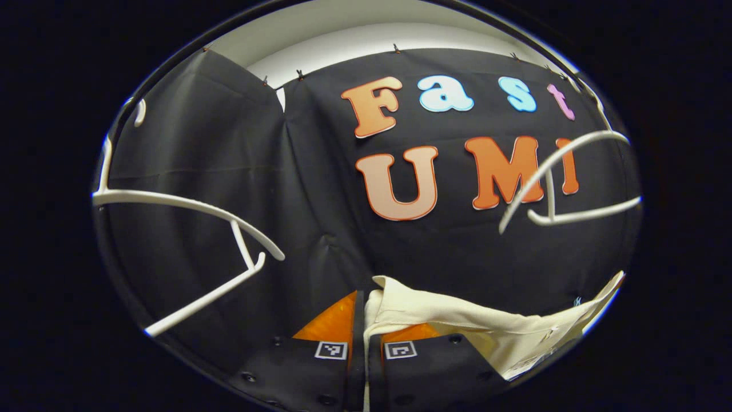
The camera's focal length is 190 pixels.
depth to the spot at pixel (x=376, y=229) - 806mm
depth at the spot at pixel (x=508, y=237) - 613mm
the spot at pixel (x=430, y=288) depth - 772mm
distance between the spot at pixel (x=350, y=132) and the spot at pixel (x=389, y=194) - 363mm
direct distance the spot at pixel (x=434, y=284)–the spot at pixel (x=430, y=288) - 34mm
the spot at pixel (x=434, y=284) distance from lens - 760mm
